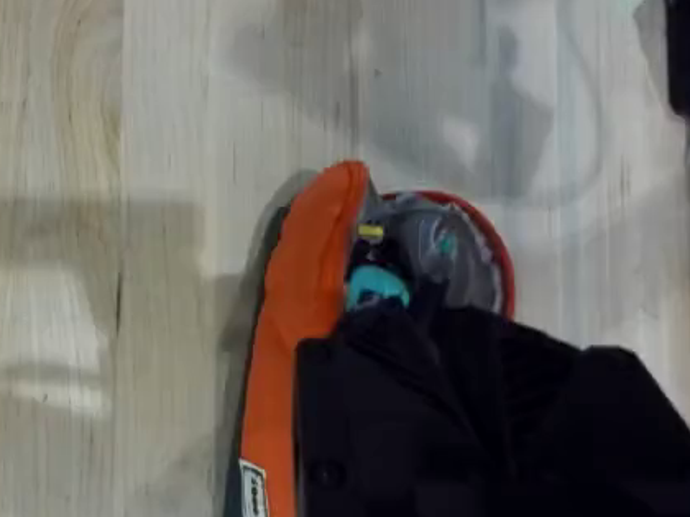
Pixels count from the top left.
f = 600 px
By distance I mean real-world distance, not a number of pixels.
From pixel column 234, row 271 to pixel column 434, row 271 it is 11 centimeters.
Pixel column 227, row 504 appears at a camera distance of 31 centimeters.
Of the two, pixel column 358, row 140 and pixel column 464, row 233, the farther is pixel column 358, row 140.
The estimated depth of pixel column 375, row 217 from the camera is 33 centimeters.
